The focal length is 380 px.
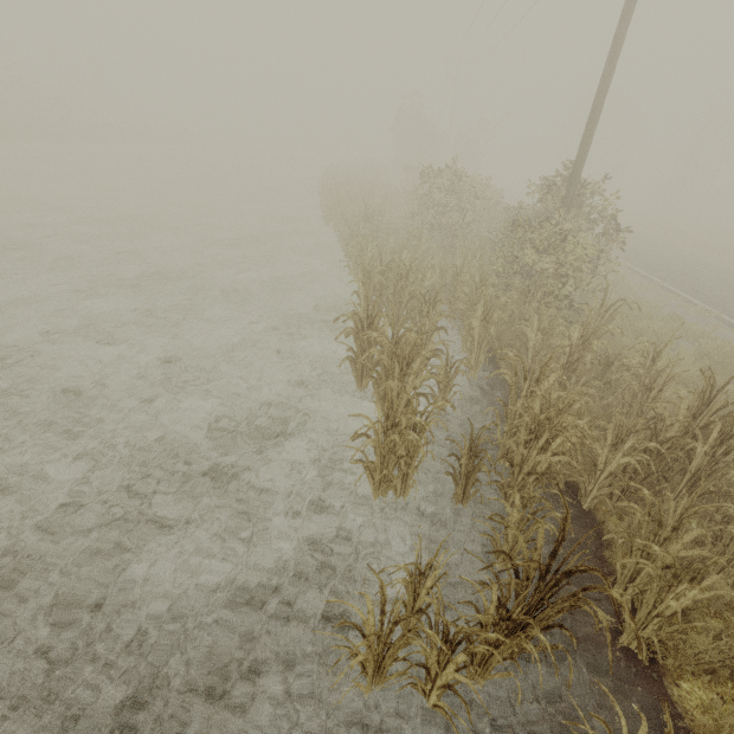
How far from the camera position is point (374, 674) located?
10.1 feet

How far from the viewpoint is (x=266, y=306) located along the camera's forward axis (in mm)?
9961

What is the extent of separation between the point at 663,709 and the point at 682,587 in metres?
1.22

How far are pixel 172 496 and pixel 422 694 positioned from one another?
3481 millimetres

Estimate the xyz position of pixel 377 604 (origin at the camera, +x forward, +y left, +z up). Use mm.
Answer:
(3892, -105, -2428)

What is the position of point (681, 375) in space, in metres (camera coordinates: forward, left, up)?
(7.87, -6.59, -0.18)

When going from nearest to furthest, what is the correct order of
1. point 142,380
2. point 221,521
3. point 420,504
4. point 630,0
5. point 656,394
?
1. point 221,521
2. point 420,504
3. point 656,394
4. point 142,380
5. point 630,0

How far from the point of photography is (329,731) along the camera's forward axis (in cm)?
304

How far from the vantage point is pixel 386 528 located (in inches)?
183

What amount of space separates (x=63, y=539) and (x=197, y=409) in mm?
2409

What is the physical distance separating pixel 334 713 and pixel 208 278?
1057cm

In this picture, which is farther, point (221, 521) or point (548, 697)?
point (221, 521)

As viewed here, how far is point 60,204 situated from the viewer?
16744 millimetres

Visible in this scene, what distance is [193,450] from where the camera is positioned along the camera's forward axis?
17.7 ft

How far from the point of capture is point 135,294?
376 inches

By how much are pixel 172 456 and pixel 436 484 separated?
12.1ft

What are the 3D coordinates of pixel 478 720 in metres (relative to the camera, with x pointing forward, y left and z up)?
(3.15, -0.93, -2.93)

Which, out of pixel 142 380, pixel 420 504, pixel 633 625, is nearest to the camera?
pixel 633 625

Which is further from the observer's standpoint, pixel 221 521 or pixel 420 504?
pixel 420 504

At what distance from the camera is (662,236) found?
2892 centimetres

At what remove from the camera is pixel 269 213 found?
20343mm

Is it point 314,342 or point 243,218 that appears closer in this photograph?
point 314,342

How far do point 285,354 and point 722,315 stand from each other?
555 inches
